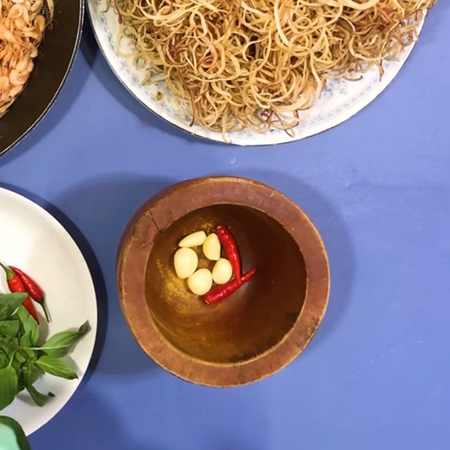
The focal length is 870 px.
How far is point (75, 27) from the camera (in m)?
0.714
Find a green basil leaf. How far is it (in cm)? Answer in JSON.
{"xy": [63, 341], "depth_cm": 74.9}
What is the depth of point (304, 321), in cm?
70.4
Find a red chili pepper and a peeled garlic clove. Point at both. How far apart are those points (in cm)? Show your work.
Red chili pepper: at (32, 289), depth ~ 78.0 cm
Peeled garlic clove: at (185, 262), depth ~ 76.8 cm
Offset in the image plane ~ 14.0 cm
Depth offset = 78.0 - 76.8 = 1.2 cm
Total distance = sqrt(offset in the image plane**2 + depth offset**2) = sqrt(14.0**2 + 1.2**2) = 14.1 cm
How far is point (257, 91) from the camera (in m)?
0.726
